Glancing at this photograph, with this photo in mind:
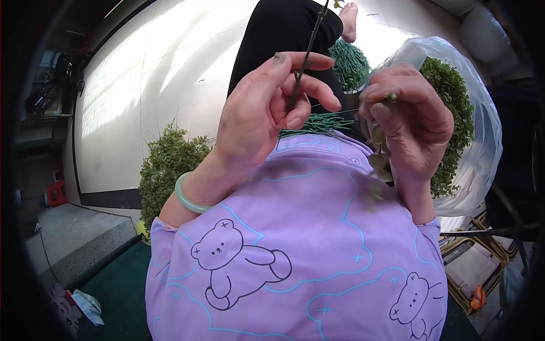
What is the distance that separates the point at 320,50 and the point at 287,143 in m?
0.176

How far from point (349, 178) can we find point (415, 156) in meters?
0.116

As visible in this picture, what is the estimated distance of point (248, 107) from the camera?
11.4 centimetres

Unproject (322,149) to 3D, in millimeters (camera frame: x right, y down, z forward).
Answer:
(64, -27, 274)

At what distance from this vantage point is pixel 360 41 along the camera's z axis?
64.3cm

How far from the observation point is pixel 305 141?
0.914 feet

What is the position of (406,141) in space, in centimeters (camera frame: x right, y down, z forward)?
(9.0, -1.8, 10.1)

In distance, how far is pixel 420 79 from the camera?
0.239 ft

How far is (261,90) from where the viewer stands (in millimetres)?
113

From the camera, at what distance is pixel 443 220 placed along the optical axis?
29.87 inches

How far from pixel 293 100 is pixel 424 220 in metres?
0.277

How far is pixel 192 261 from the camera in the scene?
0.146 meters

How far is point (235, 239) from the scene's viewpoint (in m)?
0.156

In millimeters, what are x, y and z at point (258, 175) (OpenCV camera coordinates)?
(-30, 11, 223)

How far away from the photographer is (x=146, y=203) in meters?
0.670

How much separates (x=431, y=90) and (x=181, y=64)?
106.0 centimetres
